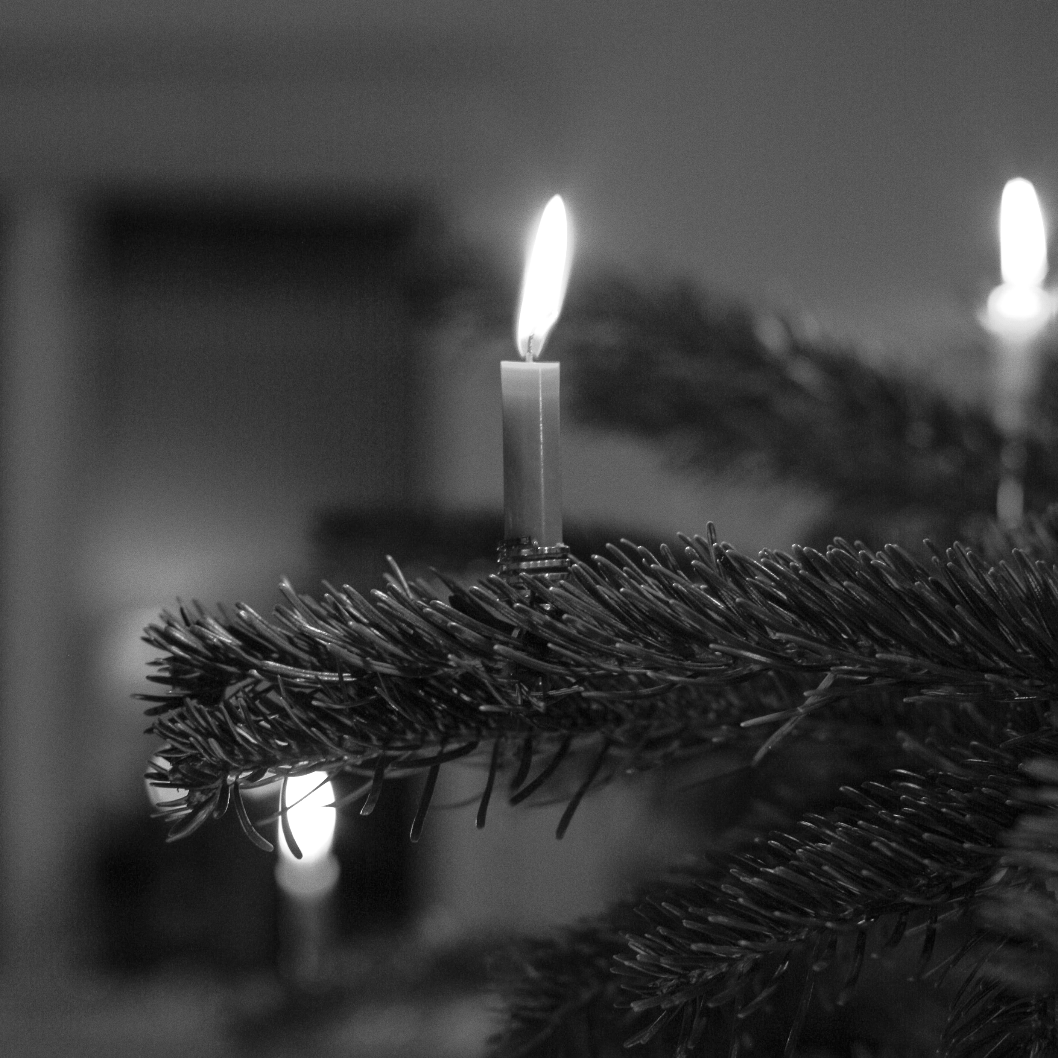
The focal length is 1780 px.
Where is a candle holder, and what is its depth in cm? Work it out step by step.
Location: (531, 558)
Edges: (497, 555), (569, 560)
Size in the image = √((569 − 497)² + (560 − 555)²) = 72 px
True size ≈ 1.5 cm
Depth = focal length × true size ÷ size in the image = 1780 × 1.5 ÷ 72 = 37.1 cm
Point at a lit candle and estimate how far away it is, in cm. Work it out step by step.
Location: (534, 398)
Edges: (528, 566), (557, 195)
Size in the image = √((557 − 528)² + (566 − 195)²) = 372 px
True size ≈ 7.8 cm
Depth = focal length × true size ÷ size in the image = 1780 × 7.8 ÷ 372 = 37.3 cm
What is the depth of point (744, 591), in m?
0.334
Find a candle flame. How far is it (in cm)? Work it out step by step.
Location: (544, 279)
Edges: (529, 357), (559, 197)
Size in the image = √((559 − 529)² + (357 − 197)²) = 163 px
True size ≈ 3.9 cm
Depth = focal length × true size ÷ size in the image = 1780 × 3.9 ÷ 163 = 42.6 cm
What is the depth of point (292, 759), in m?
0.347
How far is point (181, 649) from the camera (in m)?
0.352
